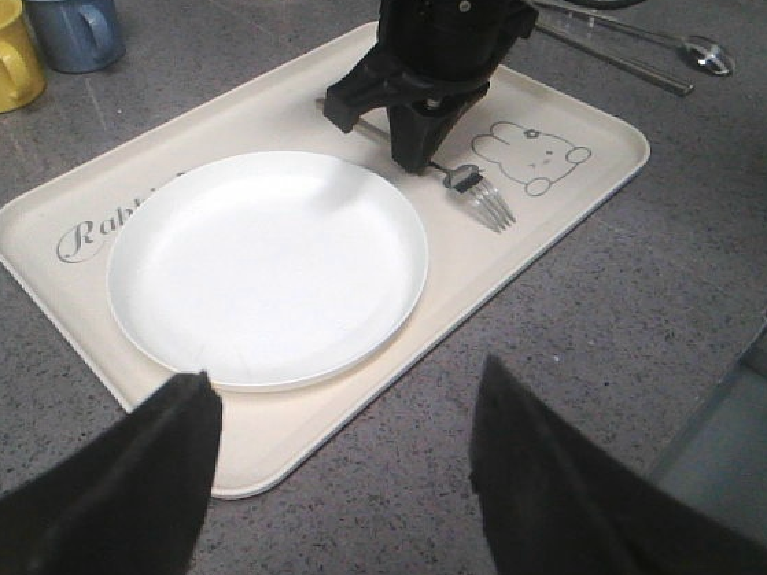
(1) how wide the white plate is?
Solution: Approx. 18.0 cm
